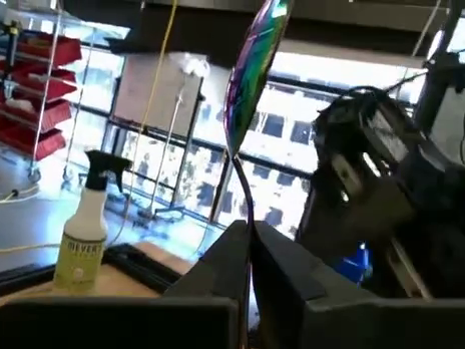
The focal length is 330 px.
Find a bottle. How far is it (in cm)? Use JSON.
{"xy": [84, 237], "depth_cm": 51.3}
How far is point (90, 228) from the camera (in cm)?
51.8
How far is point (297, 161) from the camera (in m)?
3.09
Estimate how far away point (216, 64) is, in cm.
318.3
